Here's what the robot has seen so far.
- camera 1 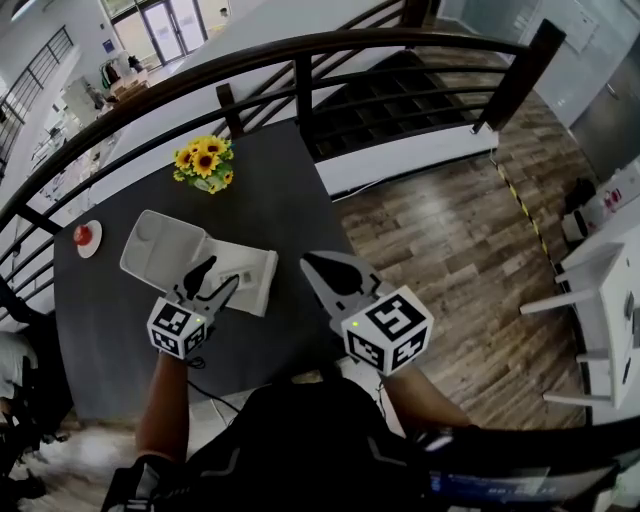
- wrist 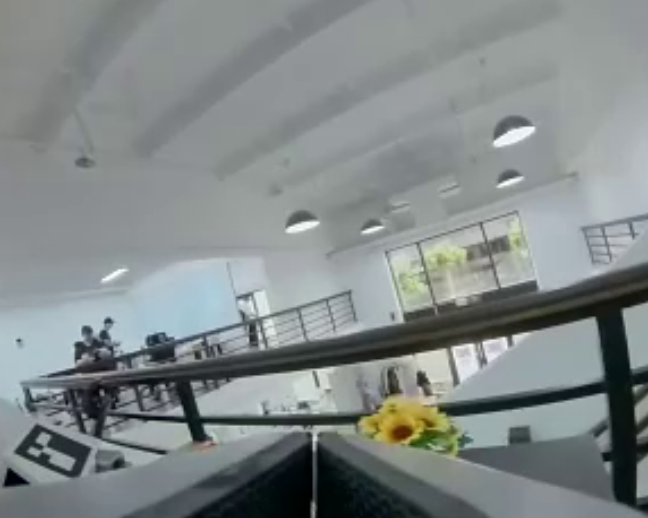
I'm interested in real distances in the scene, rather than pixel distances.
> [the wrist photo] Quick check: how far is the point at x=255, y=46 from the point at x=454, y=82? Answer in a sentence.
The distance of the point at x=255, y=46 from the point at x=454, y=82 is about 3.32 m.
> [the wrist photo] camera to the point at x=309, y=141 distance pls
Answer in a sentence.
From the lens, the point at x=309, y=141 is about 6.00 m away.
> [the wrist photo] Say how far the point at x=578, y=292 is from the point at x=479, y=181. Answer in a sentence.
The estimated distance from the point at x=479, y=181 to the point at x=578, y=292 is 7.09 m.
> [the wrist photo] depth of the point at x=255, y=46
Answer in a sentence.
In camera coordinates, the point at x=255, y=46 has a depth of 3.58 m.
